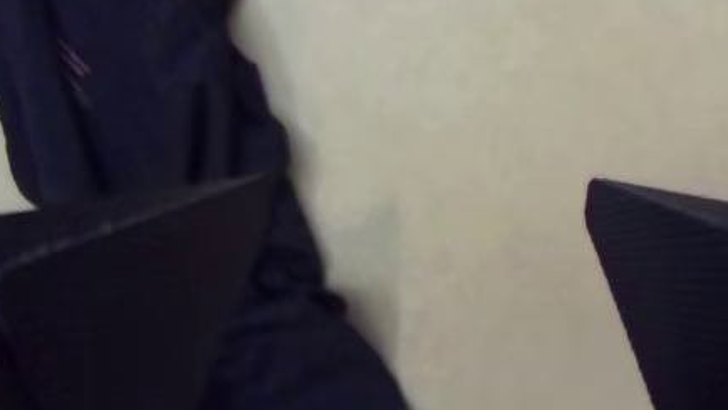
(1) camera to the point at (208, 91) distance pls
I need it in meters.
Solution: Roughly 0.225 metres.
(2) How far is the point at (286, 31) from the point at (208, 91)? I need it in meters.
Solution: 0.050 metres or so.
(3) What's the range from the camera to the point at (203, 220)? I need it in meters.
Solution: Estimated at 0.089 metres.
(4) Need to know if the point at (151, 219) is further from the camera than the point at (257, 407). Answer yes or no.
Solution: No.
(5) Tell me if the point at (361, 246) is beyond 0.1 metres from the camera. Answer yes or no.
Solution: Yes.
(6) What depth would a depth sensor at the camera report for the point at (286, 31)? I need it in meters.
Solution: The point at (286, 31) sits about 0.250 metres away.
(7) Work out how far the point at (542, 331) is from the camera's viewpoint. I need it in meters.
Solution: Somewhere near 0.246 metres.
